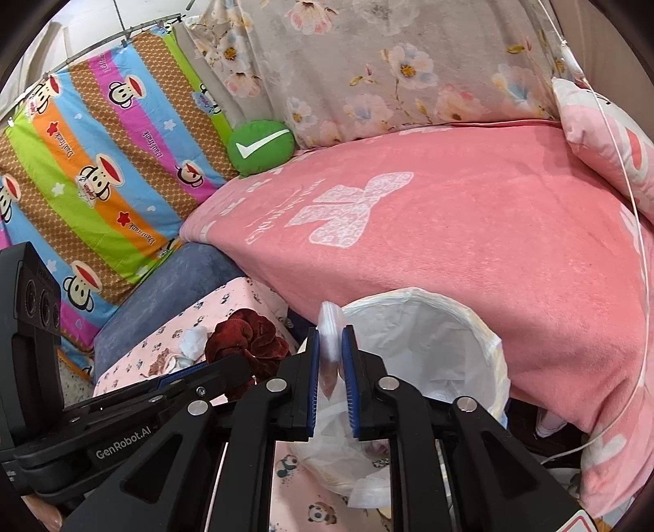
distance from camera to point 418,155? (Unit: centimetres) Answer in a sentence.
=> From the look of it, point 418,155 is 57.0 cm from the camera.
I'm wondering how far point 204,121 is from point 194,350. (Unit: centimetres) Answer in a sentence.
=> The actual distance between point 194,350 and point 204,121 is close to 114.9 cm.
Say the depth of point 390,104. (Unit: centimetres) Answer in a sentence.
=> Relative to the camera, point 390,104 sits at a depth of 73.2 cm.
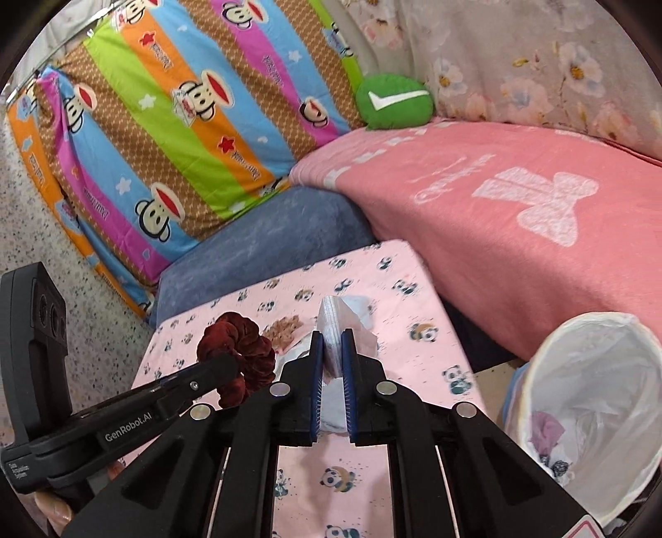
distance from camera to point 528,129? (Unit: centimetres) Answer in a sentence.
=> From the look of it, point 528,129 is 55.4 cm from the camera.
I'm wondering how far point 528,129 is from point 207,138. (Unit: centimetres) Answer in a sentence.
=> The actual distance between point 207,138 and point 528,129 is close to 111.3 cm.
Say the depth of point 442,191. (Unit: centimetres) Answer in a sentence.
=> Relative to the camera, point 442,191 sits at a depth of 44.1 cm.
